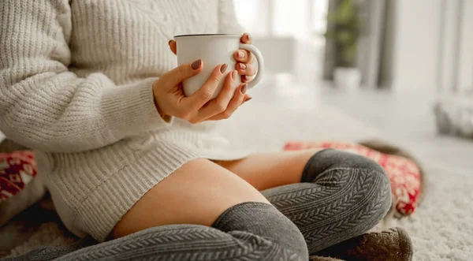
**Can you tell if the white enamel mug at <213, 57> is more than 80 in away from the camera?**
Nope

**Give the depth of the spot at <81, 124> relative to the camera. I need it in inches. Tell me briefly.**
About 38.1 in.

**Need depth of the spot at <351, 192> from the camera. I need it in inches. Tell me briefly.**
Its depth is about 40.6 in.

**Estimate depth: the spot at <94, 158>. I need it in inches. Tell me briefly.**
The spot at <94, 158> sits about 40.0 in away.

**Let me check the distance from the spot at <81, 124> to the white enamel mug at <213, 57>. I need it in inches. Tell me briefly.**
Just about 8.9 in.

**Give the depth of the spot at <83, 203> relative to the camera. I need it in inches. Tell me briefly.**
Close to 39.2 in.

